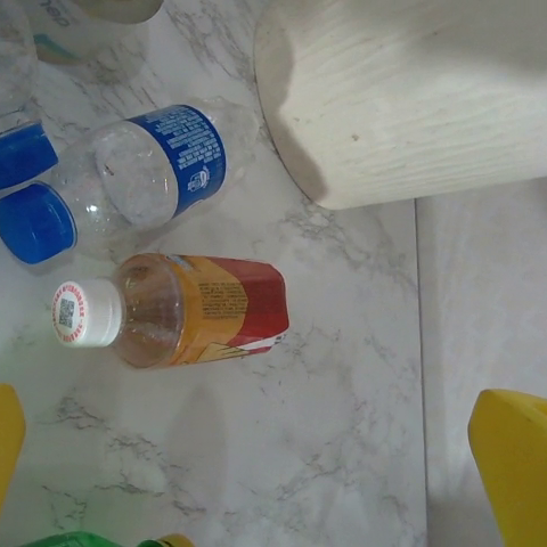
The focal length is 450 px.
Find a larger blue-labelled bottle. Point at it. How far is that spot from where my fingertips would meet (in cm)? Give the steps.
Where the fingertips would meet: pixel (245, 410), depth ≈ 9.5 cm
Larger blue-labelled bottle: pixel (140, 170), depth ≈ 20.0 cm
Forward = object depth - fingertip depth = 20.0 - 9.5 = 10.5 cm
Right of the fingertips ≈ -4.6 cm
Down from the fingertips ≈ -7.5 cm
Straight-line distance = √(forward² + right² + down²) = √(10.5² + (-4.6)² + (-7.5)²) = 13.7 cm
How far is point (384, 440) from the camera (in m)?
0.511
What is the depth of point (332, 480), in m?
0.404
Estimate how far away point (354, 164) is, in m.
0.377
